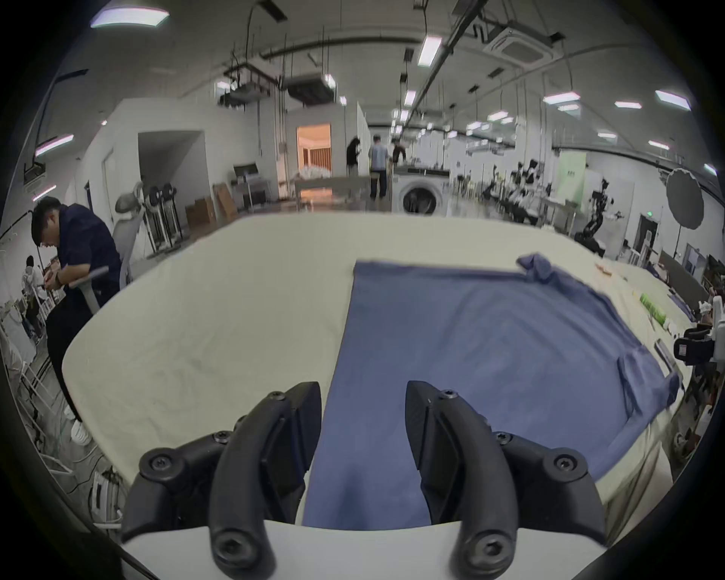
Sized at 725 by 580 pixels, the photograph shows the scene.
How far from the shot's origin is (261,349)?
0.267 metres

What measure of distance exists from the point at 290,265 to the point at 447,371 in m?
0.409

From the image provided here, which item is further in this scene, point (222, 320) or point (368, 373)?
point (222, 320)

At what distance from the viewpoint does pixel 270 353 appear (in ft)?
0.861

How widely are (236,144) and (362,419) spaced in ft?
22.848

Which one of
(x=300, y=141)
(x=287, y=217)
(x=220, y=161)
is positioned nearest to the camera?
(x=287, y=217)

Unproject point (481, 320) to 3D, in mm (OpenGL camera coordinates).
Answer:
(195, -49, -317)

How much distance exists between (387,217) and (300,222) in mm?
391

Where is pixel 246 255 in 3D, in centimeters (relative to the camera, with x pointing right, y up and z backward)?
(-33.7, 10.0, -55.7)

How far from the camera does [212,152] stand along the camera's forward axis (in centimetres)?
369.2

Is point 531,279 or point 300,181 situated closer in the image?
point 531,279

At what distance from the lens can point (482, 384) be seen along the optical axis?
0.218 metres

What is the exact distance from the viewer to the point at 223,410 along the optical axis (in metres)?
0.182

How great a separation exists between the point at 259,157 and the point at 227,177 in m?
1.423

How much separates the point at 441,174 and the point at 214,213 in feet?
16.838

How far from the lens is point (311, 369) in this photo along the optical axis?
24.5cm

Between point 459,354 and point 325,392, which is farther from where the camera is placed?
point 459,354

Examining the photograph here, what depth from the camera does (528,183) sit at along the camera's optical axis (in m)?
3.501

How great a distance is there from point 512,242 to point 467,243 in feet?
0.829

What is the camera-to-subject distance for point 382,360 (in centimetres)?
25.8

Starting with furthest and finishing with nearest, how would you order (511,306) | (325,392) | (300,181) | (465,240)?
(300,181) > (465,240) > (511,306) > (325,392)

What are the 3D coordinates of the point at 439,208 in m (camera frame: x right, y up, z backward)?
(0.794, 0.854, -2.040)

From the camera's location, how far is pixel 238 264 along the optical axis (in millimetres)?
503
